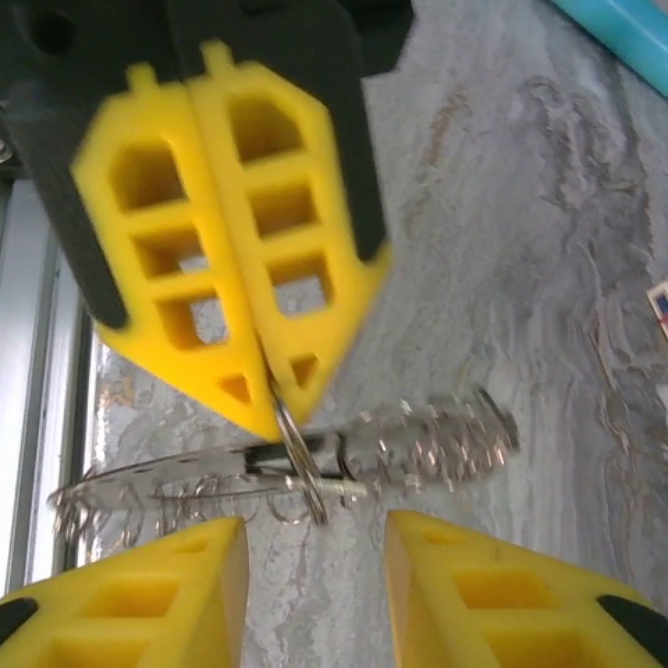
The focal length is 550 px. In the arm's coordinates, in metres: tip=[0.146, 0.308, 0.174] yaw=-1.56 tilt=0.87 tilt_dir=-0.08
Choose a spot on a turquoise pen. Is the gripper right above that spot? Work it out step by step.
Turquoise pen: pixel (667, 56)
Spot straight below the gripper: (282, 564)
Gap right in the picture ≈ 0.238 m
Gap up in the picture ≈ 0.289 m
Picture right, in the arm's axes = (cos(yaw), sin(yaw)) = (cos(-1.56), sin(-1.56)) = (0.011, -1.000)
Picture up, in the arm's axes = (-sin(yaw), cos(yaw)) = (1.000, 0.011)
Move = gap right × picture right + gap up × picture up = 0.238 × (0.011, -1.000) + 0.289 × (1.000, 0.011) = (0.292, -0.235) m
New position = tip + move = (0.146, 0.308) + (0.292, -0.235) = (0.438, 0.073) m
Distance to move = √(0.292² + (-0.235)²) = 0.375 m
Lined up (within 0.02 m)? 0.375 ≥ 0.02, so no
